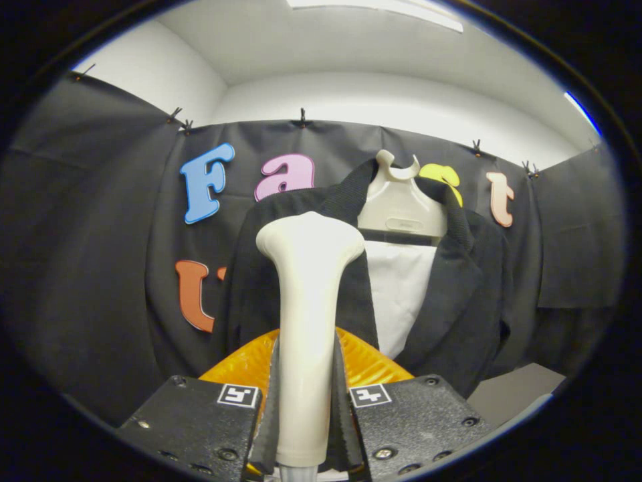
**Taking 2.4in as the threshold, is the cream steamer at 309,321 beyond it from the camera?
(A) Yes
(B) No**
A

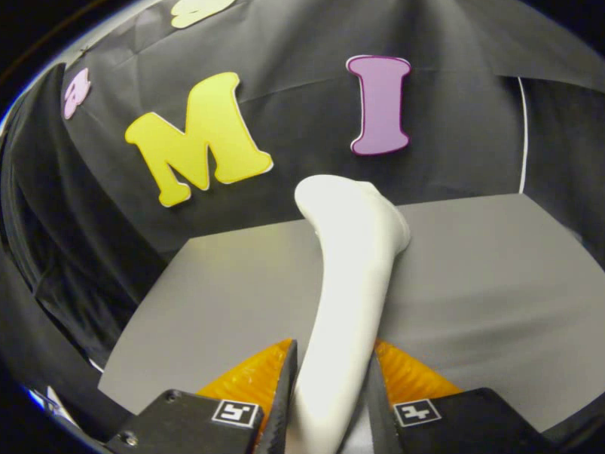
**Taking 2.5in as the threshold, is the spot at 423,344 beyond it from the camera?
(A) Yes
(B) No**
A

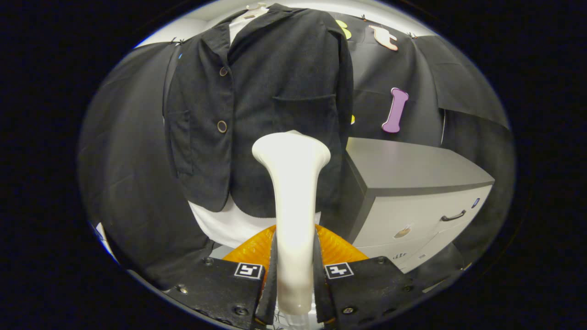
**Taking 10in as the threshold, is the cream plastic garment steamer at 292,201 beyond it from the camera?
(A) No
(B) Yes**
A

